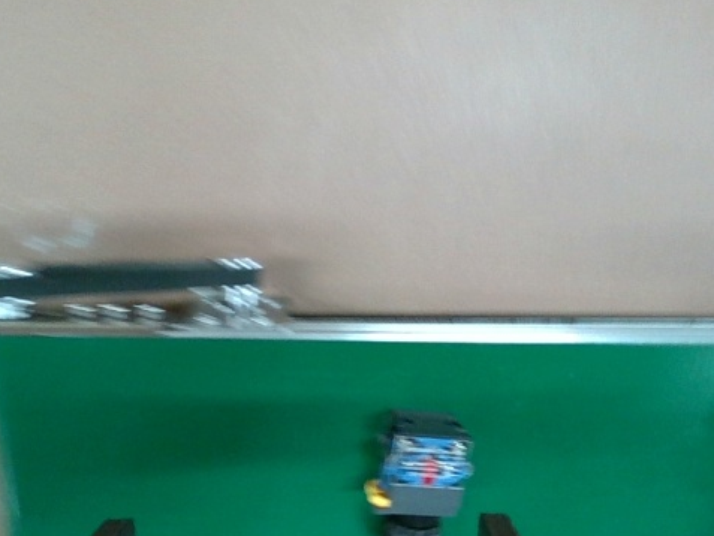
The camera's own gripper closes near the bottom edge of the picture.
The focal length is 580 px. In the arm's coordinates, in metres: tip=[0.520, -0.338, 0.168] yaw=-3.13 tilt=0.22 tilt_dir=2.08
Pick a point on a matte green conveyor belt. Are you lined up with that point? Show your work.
Matte green conveyor belt: at (627, 454)
Spot straight below the gripper: (300, 386)
Error right in the picture ~ 0.162 m
Error up in the picture ~ -0.046 m
Picture right, in the arm's axes = (cos(yaw), sin(yaw)) = (cos(-3.13), sin(-3.13)) = (-1.000, -0.012)
Picture up, in the arm's axes = (-sin(yaw), cos(yaw)) = (0.012, -1.000)
Move = error right * picture right + error up * picture up = 0.162 * (-1.000, -0.012) + (-0.046) * (0.012, -1.000) = (-0.163, 0.044) m
Target = tip + move = (0.520, -0.338) + (-0.163, 0.044) = (0.357, -0.294) m
Distance to move = sqrt((-0.163)**2 + 0.044**2) = 0.169 m
Lined up (within 0.02 m)? 0.169 >= 0.02, so no
